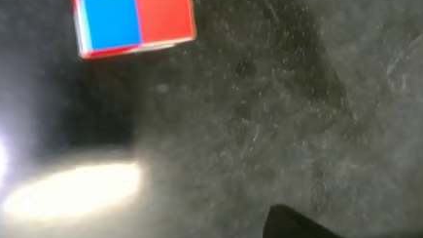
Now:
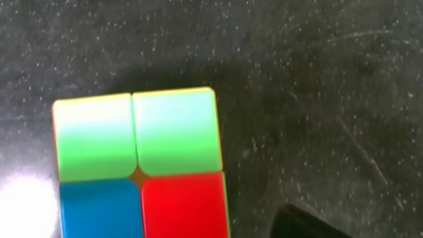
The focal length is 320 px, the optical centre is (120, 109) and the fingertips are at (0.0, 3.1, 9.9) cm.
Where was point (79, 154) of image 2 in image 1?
out of view
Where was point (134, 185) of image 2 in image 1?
out of view
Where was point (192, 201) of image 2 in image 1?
[168, 3]
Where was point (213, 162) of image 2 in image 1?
out of view
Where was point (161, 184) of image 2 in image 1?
out of view
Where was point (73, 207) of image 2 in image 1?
[92, 11]
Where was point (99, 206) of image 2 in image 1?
[109, 10]
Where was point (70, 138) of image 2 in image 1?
out of view
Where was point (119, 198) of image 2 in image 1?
[121, 4]
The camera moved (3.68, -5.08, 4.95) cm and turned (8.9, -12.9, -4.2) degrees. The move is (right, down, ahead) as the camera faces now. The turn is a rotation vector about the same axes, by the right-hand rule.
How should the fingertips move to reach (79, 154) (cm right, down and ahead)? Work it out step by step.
In image 1: out of view, so can't triangulate
Estimated depth ~ 9.9 cm
Right of the camera = (x - centre x) * depth / focal length = (79 - 120) * 9.9 / 320 = -1.3 cm
Down from the camera = (y - centre y) * depth / focal length = (154 - 109) * 9.9 / 320 = 1.4 cm
From the fingertips = (right, down, depth) - fingertips = (-1.3, 1.4, 9.9) - (0.0, 3.1, 9.9) = (-1.3, -1.7, 0.0) cm
If I closed now, would that point be between the fingertips? maybe
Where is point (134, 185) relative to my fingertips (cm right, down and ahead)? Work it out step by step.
In image 1: out of view, so can't triangulate
Estimated depth ~ 9.7 cm
Right of the camera = (x - centre x) * depth / focal length = (134 - 120) * 9.7 / 320 = 0.4 cm
Down from the camera = (y - centre y) * depth / focal length = (185 - 109) * 9.7 / 320 = 2.3 cm
From the fingertips = (right, down, depth) - fingertips = (0.4, 2.3, 9.7) - (0.0, 3.1, 9.9) = (0.4, -0.8, -0.2) cm
If I closed now, would that point be between the fingertips? yes
